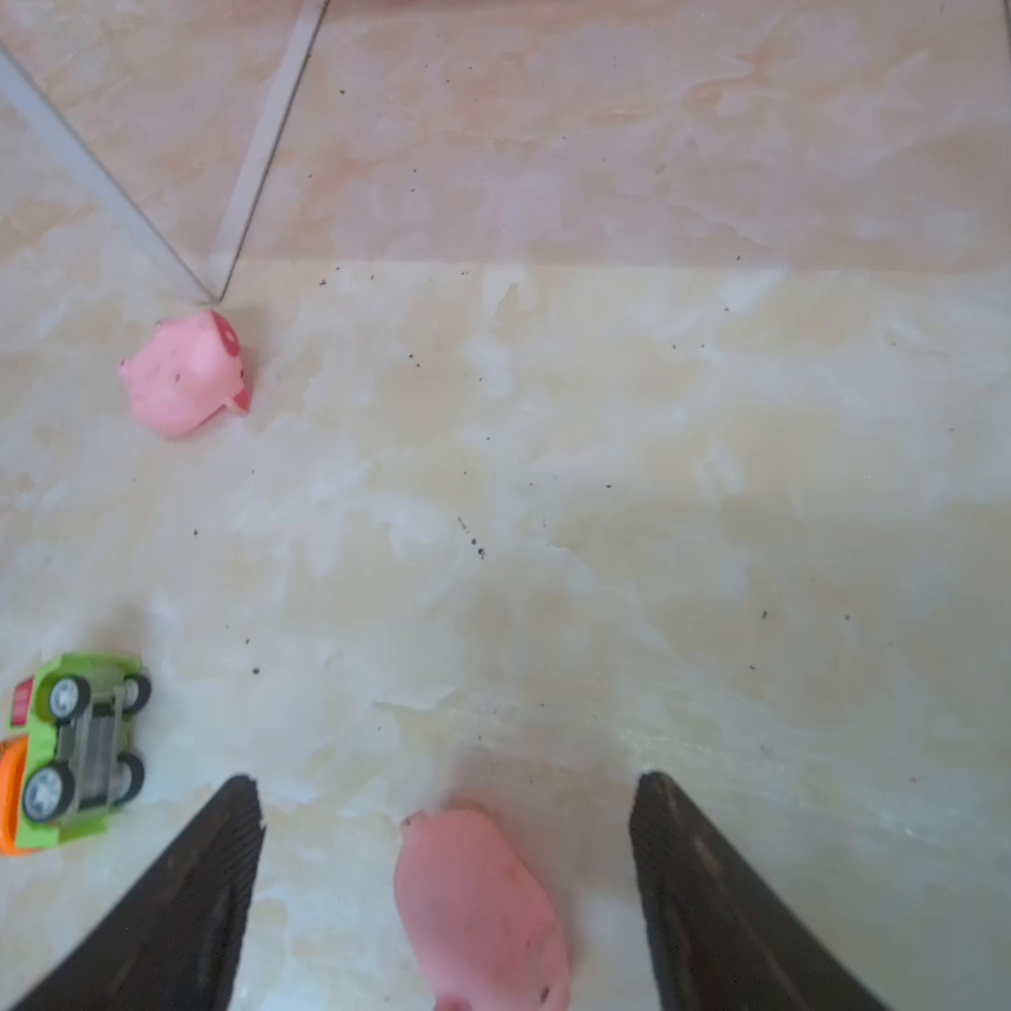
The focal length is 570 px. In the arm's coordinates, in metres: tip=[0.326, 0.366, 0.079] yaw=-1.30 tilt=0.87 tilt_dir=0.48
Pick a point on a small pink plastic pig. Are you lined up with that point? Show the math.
Small pink plastic pig: at (473, 907)
Going straight down, the gripper lands at: (495, 770)
Gap right in the image ≈ -0.003 m
Gap up in the image ≈ -0.025 m
Image right, in the arm's axes = (cos(yaw), sin(yaw)) = (cos(-1.30), sin(-1.30)) = (0.267, -0.964)
Image up, in the arm's axes = (-sin(yaw), cos(yaw)) = (0.964, 0.267)
Move = gap right * image right + gap up * image up = -0.003 * (0.267, -0.964) + (-0.025) * (0.964, 0.267) = (-0.025, -0.004) m
Target = tip + move = (0.326, 0.366) + (-0.025, -0.004) = (0.301, 0.362) m
Length of the move = sqrt((-0.025)^2 + (-0.004)^2) = 0.025 m
Lined up (within 0.02 m)? 0.025 >= 0.02, so no
